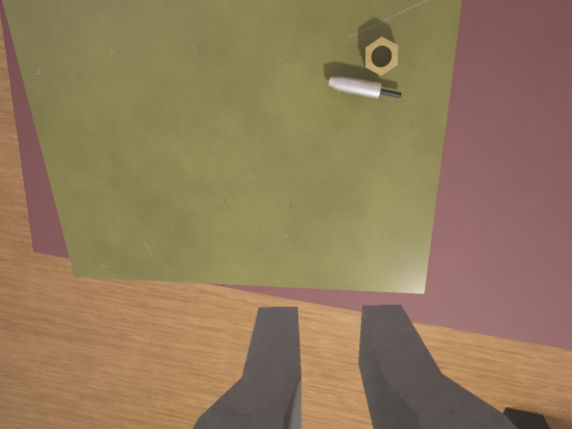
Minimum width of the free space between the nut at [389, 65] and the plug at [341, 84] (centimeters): 0.4
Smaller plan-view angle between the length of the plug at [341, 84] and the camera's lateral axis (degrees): 10
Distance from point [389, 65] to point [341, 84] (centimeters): 3.0
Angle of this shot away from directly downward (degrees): 24
